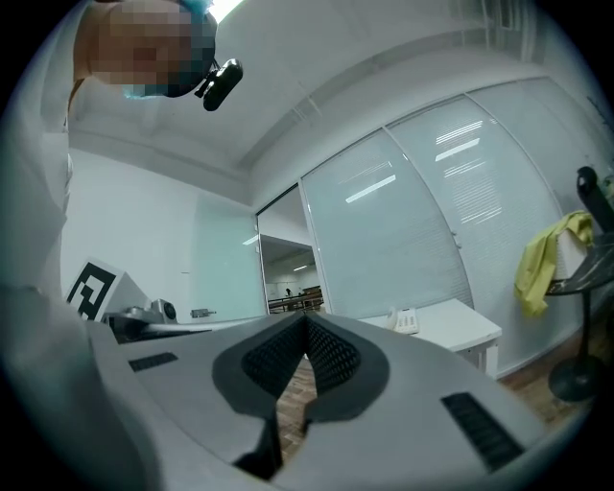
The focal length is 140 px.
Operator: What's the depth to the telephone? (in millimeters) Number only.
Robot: 575
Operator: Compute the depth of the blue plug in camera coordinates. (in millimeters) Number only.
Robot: Not found.
